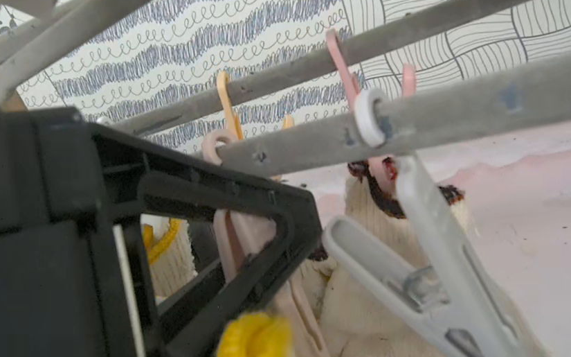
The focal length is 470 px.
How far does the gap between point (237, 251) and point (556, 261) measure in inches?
13.59

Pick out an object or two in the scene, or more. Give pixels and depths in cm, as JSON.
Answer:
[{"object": "pink peg", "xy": [230, 239], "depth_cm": 14.1}]

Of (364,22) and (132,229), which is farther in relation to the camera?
(364,22)

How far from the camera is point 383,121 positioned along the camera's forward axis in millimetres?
106

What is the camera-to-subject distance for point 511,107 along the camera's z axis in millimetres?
93

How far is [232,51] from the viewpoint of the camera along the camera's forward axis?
1.875 feet

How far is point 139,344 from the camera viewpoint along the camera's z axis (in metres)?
0.093

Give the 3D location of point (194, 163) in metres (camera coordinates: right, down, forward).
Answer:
(-0.024, -0.004, 0.118)

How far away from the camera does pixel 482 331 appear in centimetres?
11.6

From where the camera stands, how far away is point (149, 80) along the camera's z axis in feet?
1.985

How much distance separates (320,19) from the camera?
53.8 centimetres

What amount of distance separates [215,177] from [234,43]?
47.0 centimetres

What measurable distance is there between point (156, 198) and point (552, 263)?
1.234 feet

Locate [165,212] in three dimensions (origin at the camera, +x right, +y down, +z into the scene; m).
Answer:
(-0.033, 0.008, 0.123)

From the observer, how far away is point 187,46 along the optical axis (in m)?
0.573

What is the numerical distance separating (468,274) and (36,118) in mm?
96
